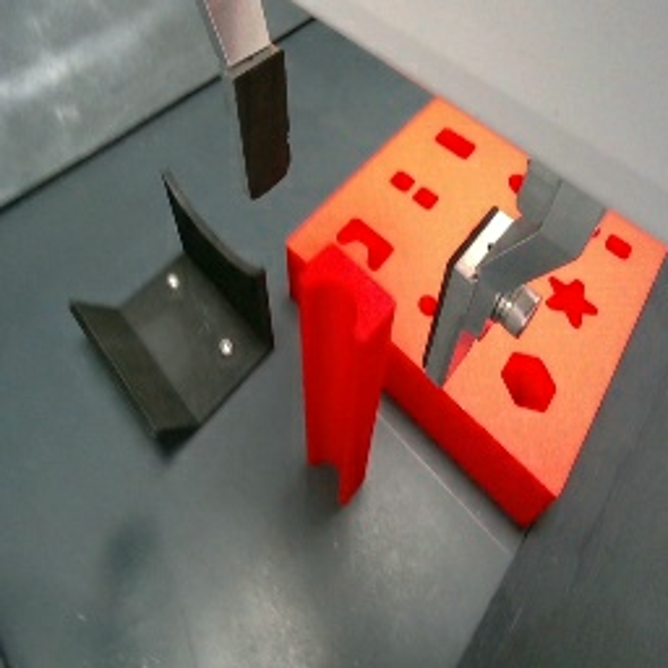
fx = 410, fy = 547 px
### Which one is less deep in the scene, pixel (450, 238) or pixel (494, 541)?
pixel (494, 541)

### Which one is less deep in the scene, pixel (457, 632) or pixel (69, 395)?
pixel (457, 632)

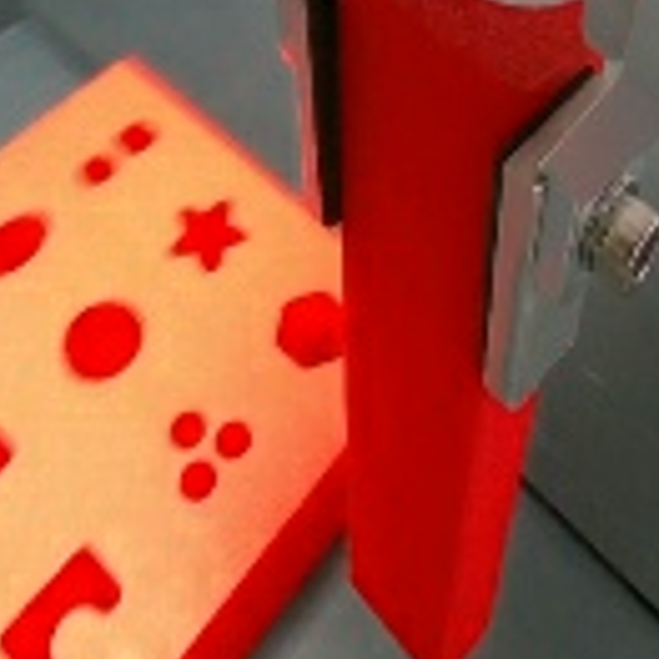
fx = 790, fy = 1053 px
### Which one is less deep in the scene, pixel (354, 334) or pixel (319, 470)?
pixel (354, 334)

### Which one is less deep in the scene, pixel (188, 631) or pixel (399, 495)?
pixel (399, 495)

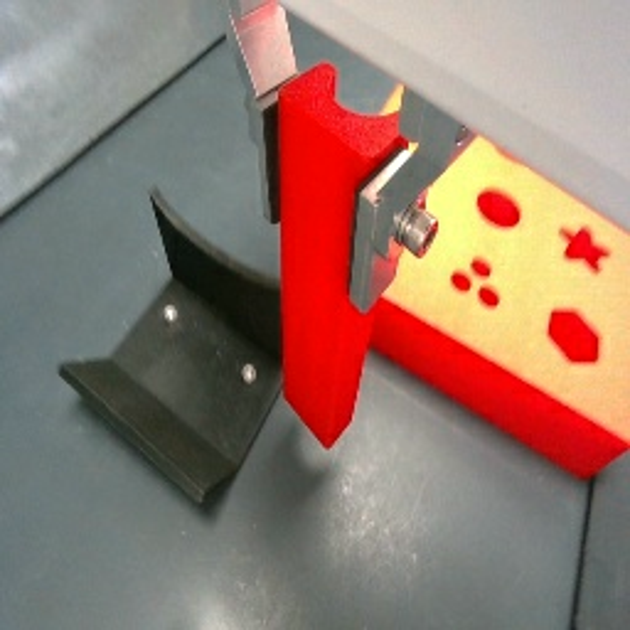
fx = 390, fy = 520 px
### Which one is less deep in the scene, pixel (131, 124) or pixel (87, 572)?
pixel (87, 572)

